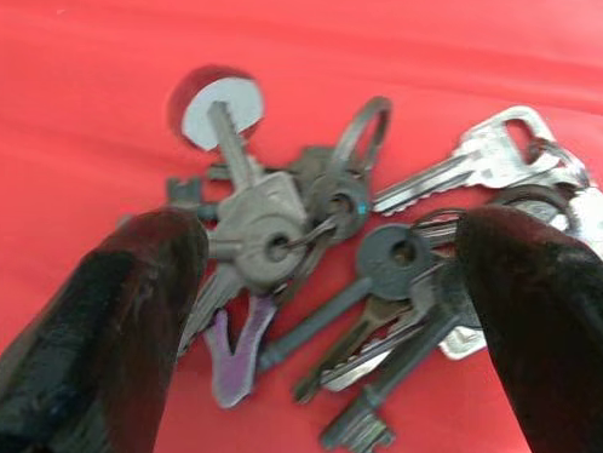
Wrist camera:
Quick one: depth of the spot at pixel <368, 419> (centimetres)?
About 10.8 cm
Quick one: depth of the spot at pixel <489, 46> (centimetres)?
About 13.3 cm
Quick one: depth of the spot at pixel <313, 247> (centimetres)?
About 12.2 cm
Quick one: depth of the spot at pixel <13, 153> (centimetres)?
About 16.7 cm
